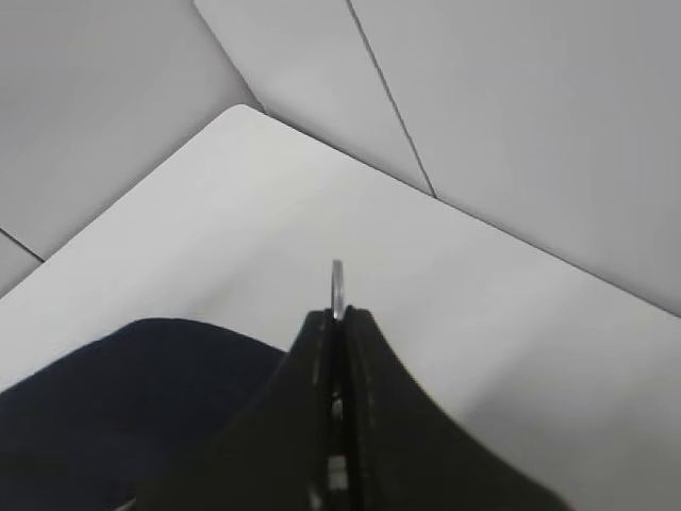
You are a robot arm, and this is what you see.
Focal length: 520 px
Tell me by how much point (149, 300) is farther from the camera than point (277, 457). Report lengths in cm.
44.4 centimeters
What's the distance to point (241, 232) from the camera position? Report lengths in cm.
51.4 centimeters
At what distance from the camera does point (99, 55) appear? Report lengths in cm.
62.6 centimeters
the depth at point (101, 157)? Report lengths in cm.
67.5 centimeters
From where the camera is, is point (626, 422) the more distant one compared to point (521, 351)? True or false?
False
